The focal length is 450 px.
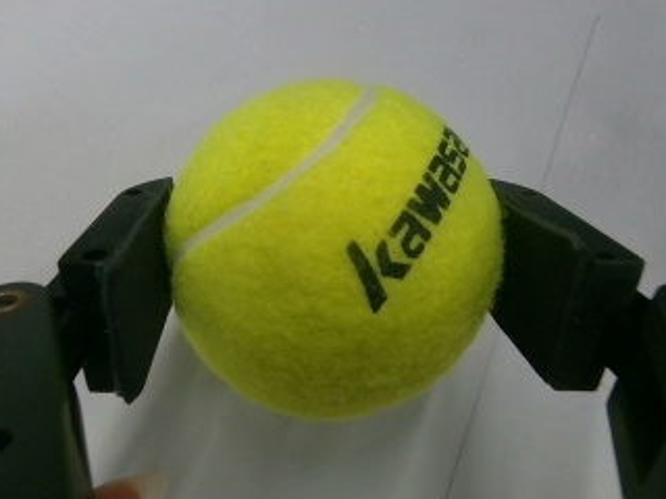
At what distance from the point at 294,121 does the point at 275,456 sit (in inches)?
3.12

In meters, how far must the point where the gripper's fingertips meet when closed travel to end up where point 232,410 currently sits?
0.050

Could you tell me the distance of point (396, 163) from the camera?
7.7 cm

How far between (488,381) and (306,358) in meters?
0.077

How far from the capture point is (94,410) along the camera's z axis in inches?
4.04

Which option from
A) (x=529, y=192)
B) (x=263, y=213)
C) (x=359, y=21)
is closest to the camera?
(x=263, y=213)

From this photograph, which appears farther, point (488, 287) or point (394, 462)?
point (394, 462)

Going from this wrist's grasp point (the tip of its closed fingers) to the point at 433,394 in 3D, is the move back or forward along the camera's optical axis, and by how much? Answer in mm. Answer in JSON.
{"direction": "forward", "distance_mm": 19}

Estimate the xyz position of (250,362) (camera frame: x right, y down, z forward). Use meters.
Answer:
(-0.015, 0.020, 0.079)

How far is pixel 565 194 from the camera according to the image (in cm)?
17.6

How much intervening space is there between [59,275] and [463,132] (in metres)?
0.150

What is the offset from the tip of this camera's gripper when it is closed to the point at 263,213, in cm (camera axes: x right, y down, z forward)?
(-0.7, -0.1, -3.4)

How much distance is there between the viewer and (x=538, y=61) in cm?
21.1

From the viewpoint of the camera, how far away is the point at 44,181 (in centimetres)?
12.6

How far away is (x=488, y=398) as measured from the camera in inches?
5.12

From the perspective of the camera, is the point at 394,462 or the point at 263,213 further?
the point at 394,462

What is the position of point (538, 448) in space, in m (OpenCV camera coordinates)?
(0.055, 0.054, 0.127)

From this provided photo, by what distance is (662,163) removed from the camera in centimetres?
19.8

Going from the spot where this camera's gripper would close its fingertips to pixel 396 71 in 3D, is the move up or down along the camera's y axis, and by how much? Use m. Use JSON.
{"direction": "up", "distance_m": 0.067}

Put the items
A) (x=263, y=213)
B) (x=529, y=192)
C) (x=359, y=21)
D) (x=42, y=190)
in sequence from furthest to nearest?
(x=359, y=21) > (x=42, y=190) > (x=529, y=192) > (x=263, y=213)

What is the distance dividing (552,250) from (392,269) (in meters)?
0.032

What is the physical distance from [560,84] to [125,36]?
182 millimetres

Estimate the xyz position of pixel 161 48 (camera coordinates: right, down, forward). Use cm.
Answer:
(-6.3, -7.4, 16.0)

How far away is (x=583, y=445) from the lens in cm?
13.1

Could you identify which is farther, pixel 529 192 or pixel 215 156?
pixel 529 192

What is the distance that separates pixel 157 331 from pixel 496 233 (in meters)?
0.071

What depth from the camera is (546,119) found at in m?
0.193
